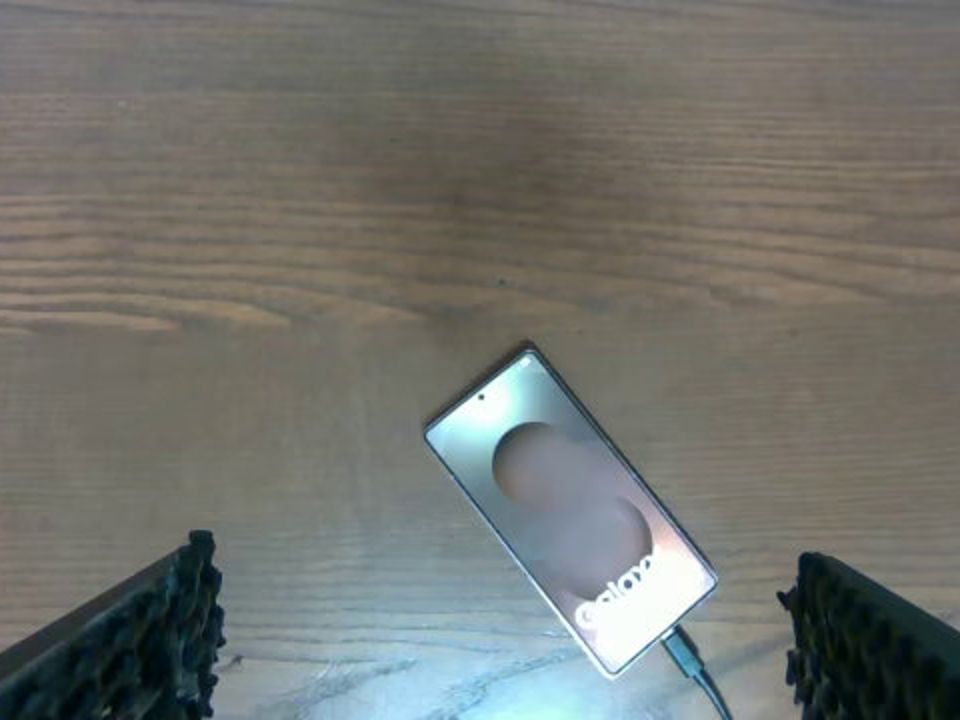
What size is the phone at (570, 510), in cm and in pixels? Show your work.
Real size ≈ 16.3 cm
Opposite edges: (473, 389), (666, 631)
Size in pixels = √((666 - 473)² + (631 - 389)²) = 310 px
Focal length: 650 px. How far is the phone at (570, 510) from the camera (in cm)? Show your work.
Distance from the camera = focal length · real size / size in pixels = 650 · 16.3 / 310 = 34.2 cm
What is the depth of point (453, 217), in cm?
37.9
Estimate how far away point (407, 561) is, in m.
0.34
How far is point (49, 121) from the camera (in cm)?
37.3
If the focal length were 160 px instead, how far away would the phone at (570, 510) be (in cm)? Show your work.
Distance from the camera = focal length · real size / size in pixels = 160 · 16.3 / 310 = 8.4 cm
